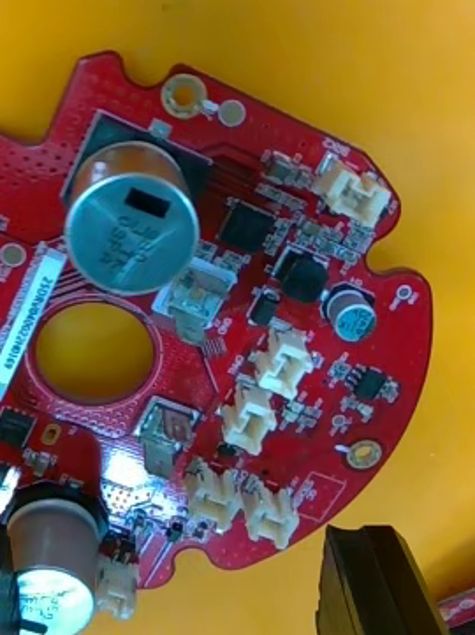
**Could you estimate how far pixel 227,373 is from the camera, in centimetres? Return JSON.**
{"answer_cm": 12.1}

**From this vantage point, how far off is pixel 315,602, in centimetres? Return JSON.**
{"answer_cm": 17.2}

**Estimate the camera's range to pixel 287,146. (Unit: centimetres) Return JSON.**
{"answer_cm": 10.4}

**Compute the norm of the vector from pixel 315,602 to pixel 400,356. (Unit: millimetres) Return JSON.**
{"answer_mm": 74}

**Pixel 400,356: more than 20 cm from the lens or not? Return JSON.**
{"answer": false}

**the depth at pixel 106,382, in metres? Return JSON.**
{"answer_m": 0.120}

